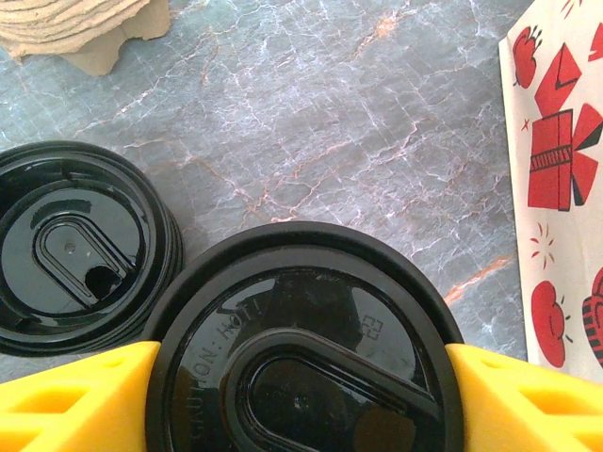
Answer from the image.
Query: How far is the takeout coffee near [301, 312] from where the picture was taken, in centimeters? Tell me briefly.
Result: In this image, the depth of the takeout coffee near [301, 312] is roughly 9.1 centimeters.
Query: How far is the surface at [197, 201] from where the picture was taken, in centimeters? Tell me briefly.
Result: In this image, the depth of the surface at [197, 201] is roughly 21.8 centimeters.
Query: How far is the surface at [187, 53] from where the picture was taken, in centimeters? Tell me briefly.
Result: In this image, the depth of the surface at [187, 53] is roughly 24.0 centimeters.
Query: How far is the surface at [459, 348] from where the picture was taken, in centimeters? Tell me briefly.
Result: In this image, the depth of the surface at [459, 348] is roughly 8.8 centimeters.
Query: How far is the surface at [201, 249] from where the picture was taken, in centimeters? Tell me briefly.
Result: In this image, the depth of the surface at [201, 249] is roughly 21.2 centimeters.
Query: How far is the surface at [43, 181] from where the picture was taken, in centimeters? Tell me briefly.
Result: In this image, the depth of the surface at [43, 181] is roughly 16.5 centimeters.
